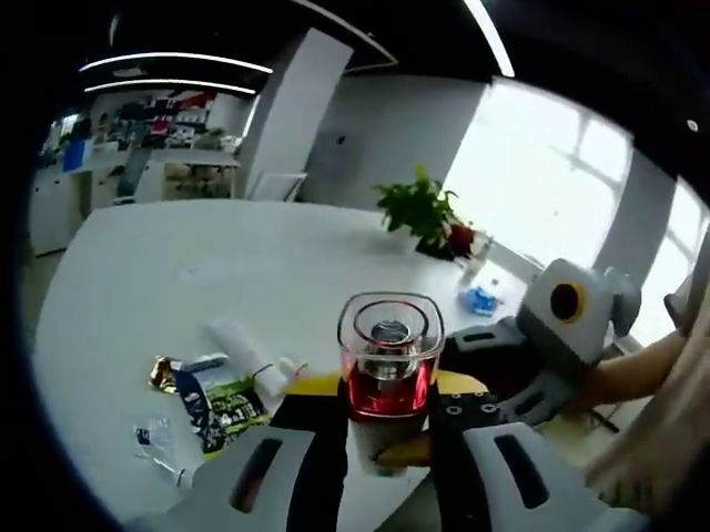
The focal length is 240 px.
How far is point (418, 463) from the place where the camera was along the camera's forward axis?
0.08 meters

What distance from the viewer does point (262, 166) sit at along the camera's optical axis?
2.21 m

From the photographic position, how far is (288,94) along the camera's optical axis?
1852 mm

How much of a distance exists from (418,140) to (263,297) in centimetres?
249.9

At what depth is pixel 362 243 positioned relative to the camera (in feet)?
3.17

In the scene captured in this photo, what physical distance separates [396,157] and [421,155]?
303 mm

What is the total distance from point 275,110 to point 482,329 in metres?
2.75

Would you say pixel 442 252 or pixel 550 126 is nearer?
pixel 442 252

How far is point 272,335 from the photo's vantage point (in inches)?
15.05

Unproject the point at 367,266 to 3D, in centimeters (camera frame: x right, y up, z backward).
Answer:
(-3.7, 2.1, -78.8)

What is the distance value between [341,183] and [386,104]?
4.064 ft

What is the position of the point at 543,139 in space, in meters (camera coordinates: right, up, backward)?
(1.579, 1.288, -1.571)

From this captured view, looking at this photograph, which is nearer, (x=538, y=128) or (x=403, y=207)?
(x=403, y=207)

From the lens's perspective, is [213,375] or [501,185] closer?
[213,375]

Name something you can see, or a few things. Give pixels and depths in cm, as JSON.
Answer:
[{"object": "red bottle", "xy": [389, 370], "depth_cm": 8.1}]

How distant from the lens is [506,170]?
187.2cm

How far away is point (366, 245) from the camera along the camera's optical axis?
3.161ft

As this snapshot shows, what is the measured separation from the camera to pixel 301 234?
0.83m
